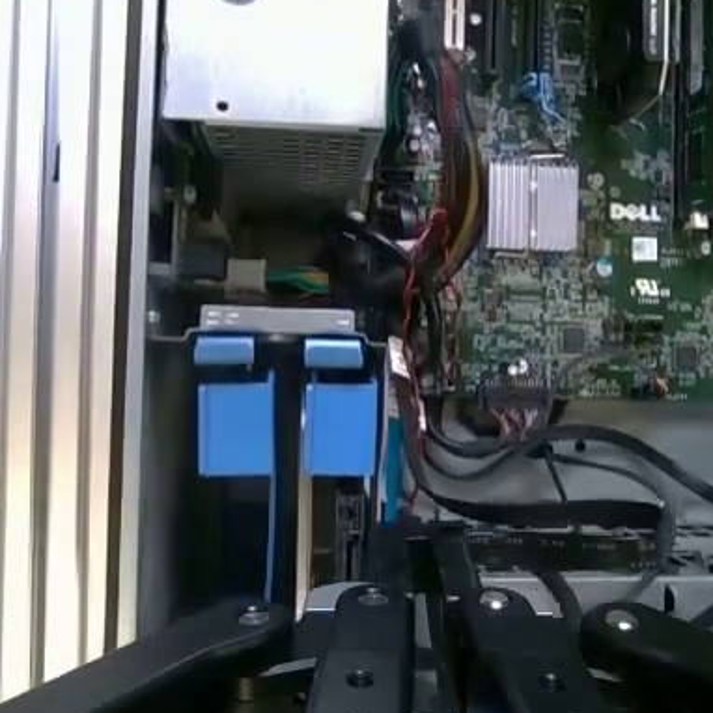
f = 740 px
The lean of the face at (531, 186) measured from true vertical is 86°.
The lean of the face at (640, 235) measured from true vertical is 89°.
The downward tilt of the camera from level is 85°.
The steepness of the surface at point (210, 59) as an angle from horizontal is 2°.
